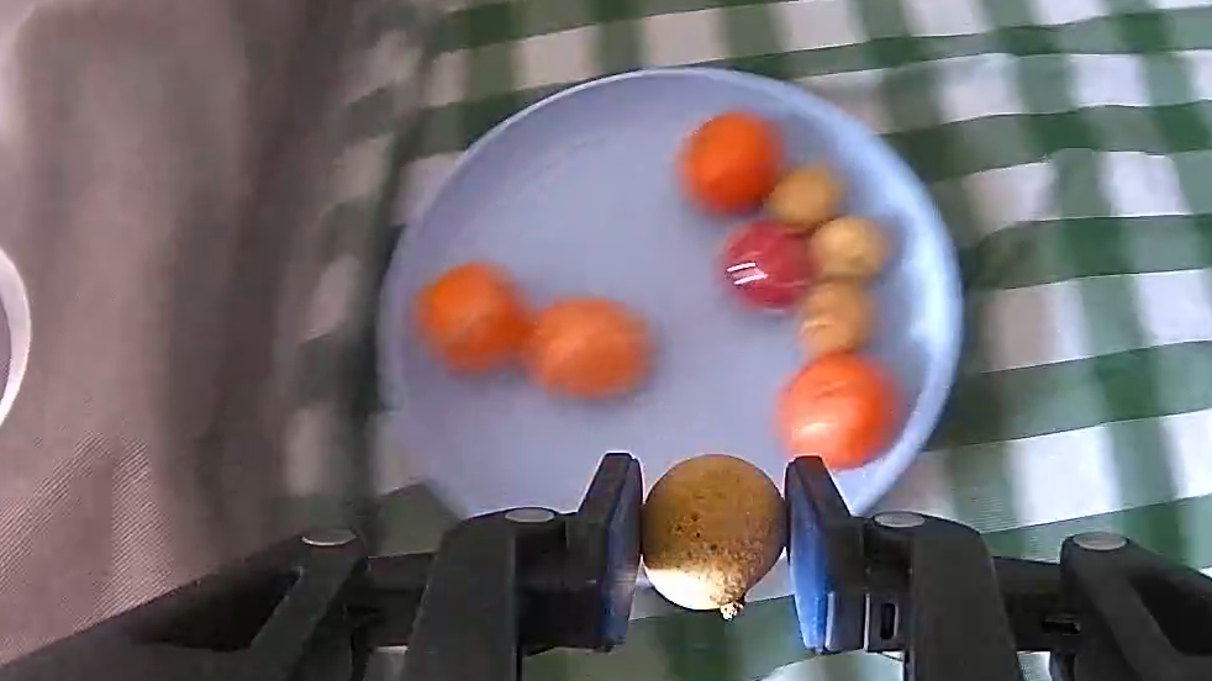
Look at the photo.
Query: need width of the red fruit @ 768,263
Answer in centimeters.
Result: 3.1
Query: What is the distance between the camera and the light blue plate (centimeters)?
Result: 34.8
